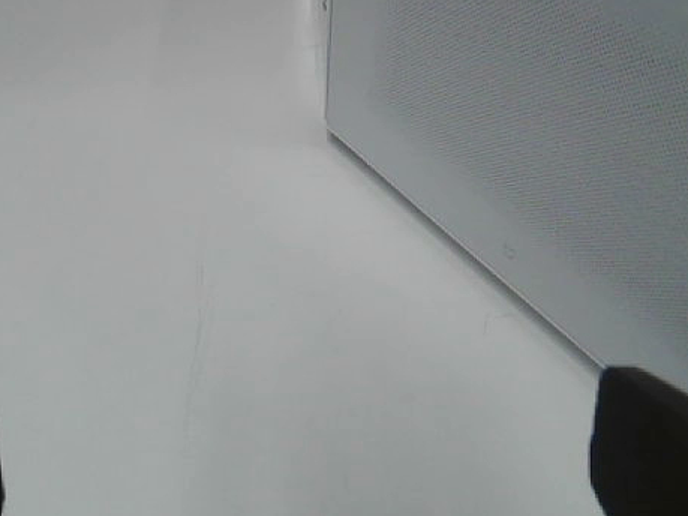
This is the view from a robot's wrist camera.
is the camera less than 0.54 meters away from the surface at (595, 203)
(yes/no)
Yes.
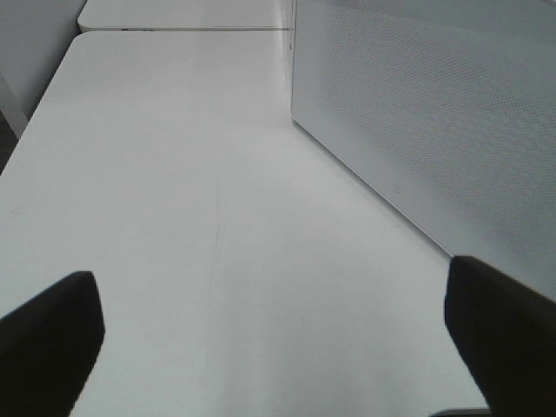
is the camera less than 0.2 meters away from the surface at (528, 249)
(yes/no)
No.
